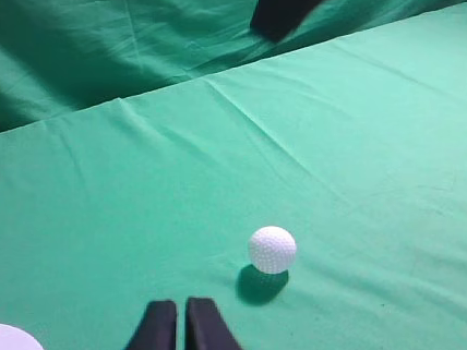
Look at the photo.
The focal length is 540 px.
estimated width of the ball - 3.8 cm
